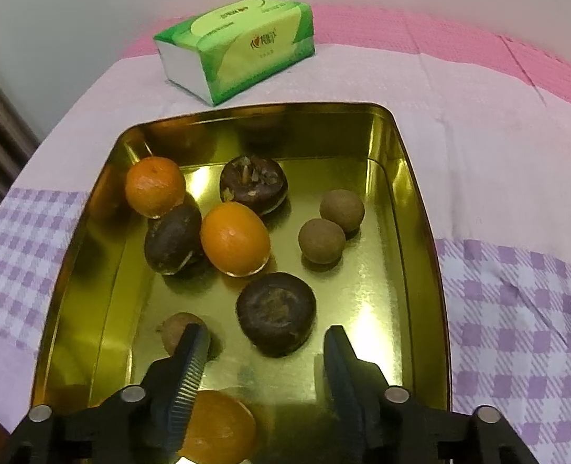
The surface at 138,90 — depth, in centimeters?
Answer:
31.9
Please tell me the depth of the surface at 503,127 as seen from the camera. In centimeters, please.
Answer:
23.5
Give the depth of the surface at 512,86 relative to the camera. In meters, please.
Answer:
0.274
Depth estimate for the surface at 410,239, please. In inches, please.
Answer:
6.2
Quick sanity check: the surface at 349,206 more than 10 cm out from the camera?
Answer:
yes
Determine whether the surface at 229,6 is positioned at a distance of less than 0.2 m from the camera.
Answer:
no
